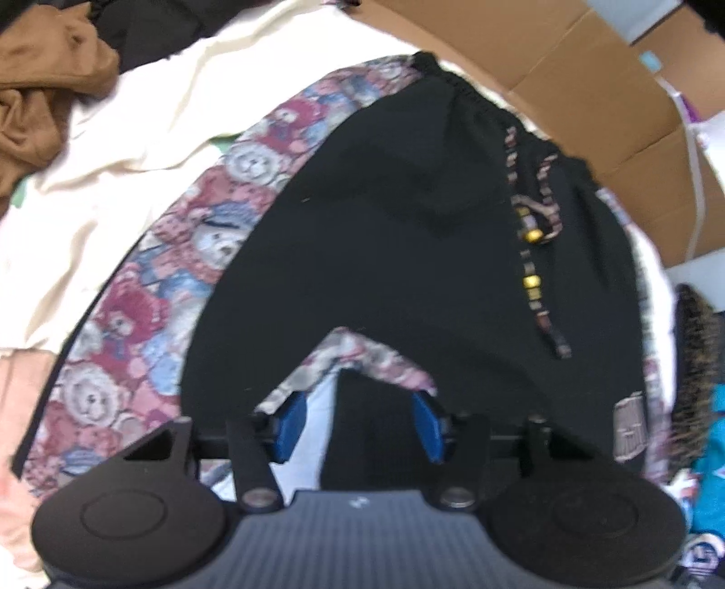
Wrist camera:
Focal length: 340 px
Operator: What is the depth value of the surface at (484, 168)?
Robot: 9.7 inches or so.
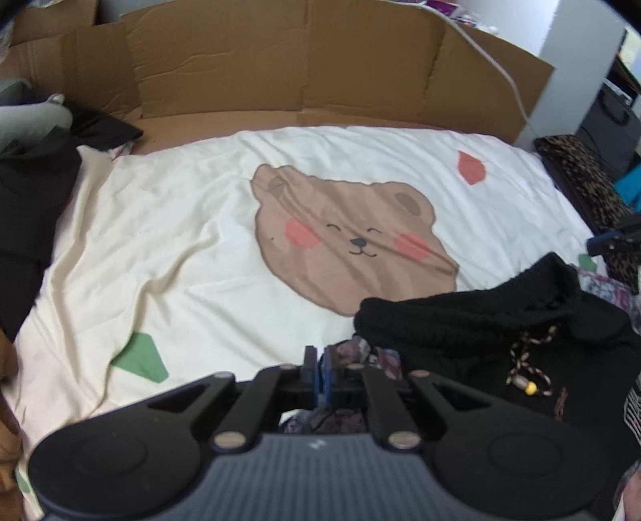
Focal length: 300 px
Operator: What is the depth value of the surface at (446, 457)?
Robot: 1.8 inches or so.
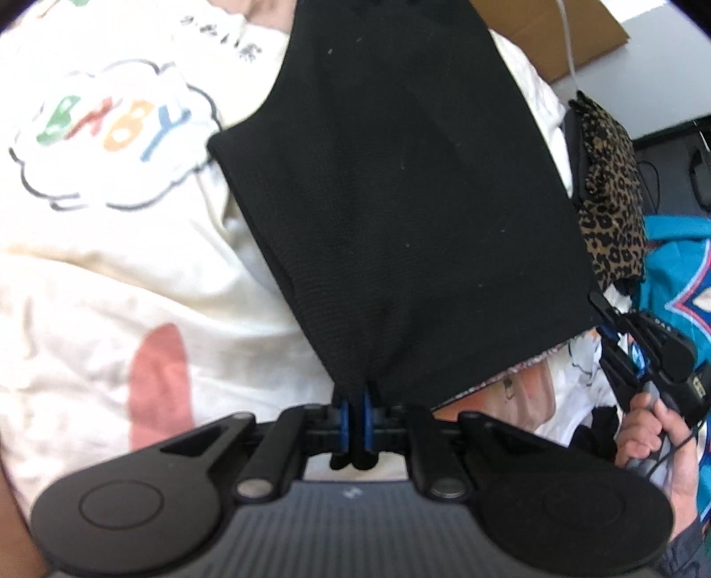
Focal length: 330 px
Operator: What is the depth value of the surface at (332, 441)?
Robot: 3.8 inches or so.
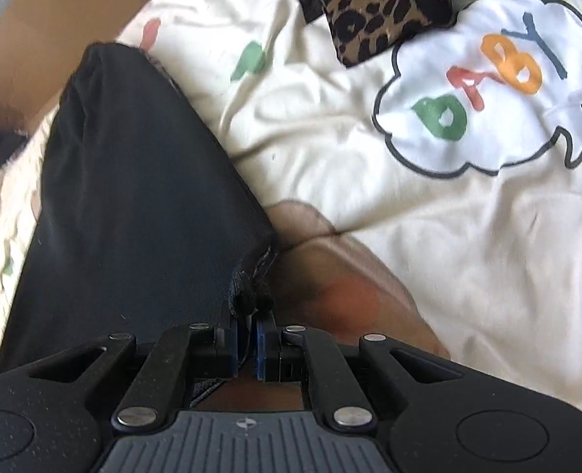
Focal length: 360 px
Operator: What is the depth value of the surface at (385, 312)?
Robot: 7.6 inches or so.
